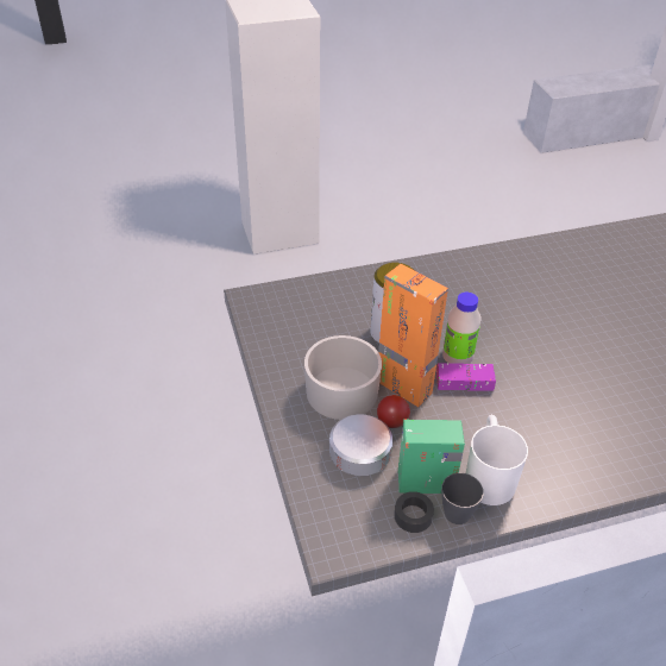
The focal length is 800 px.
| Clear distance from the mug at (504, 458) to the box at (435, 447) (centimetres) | 1.4 |
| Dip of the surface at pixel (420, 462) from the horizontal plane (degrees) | 90 |
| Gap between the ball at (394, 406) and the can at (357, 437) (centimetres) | 0.6 |
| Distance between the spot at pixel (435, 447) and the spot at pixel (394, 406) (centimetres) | 13.1 |
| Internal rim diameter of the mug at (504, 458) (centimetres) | 6.8 |
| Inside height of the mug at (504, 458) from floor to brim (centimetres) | 7.0 |
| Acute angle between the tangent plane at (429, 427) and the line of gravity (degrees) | 90 |
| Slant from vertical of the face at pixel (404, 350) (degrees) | 0 |
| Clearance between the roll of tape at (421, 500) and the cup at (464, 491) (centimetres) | 1.2 |
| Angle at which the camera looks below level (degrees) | 44 |
